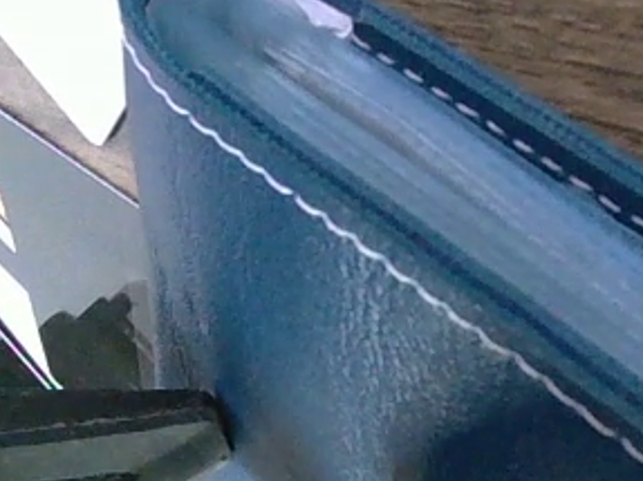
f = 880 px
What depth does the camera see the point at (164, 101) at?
The point at (164, 101) sits about 3.1 in away.
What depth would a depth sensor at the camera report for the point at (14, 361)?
The camera is 8.8 in from the point at (14, 361).
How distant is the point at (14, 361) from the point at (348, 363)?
It comes to 6.4 in.
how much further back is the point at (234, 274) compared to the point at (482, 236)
0.8 in.
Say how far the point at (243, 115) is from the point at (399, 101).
The distance is about 0.5 in.
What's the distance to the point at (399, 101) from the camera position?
3.0 in or so.
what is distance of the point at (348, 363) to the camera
The depth is 3.3 in.
